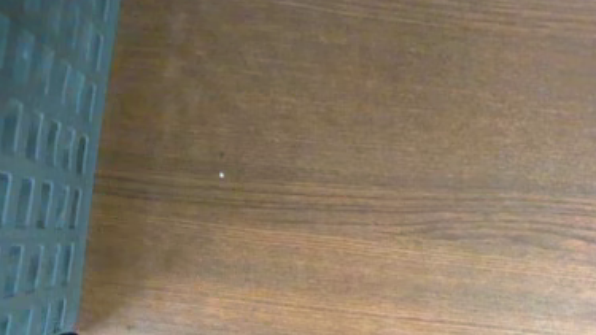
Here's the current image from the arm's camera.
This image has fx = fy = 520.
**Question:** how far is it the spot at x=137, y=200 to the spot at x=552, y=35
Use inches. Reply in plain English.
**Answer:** Somewhere around 14.0 inches.

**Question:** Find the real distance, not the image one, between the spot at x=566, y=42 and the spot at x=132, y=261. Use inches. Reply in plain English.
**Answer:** It comes to 15.1 inches.

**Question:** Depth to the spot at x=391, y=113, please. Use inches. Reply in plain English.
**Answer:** 15.9 inches, roughly.

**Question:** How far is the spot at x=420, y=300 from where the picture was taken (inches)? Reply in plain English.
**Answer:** 15.0 inches from the camera.

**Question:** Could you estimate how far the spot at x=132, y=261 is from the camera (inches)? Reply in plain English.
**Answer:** About 15.9 inches.

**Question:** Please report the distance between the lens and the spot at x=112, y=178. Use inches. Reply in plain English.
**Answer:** Close to 16.3 inches.

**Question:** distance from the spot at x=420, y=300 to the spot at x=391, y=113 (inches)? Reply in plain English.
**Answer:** Estimated: 5.8 inches.

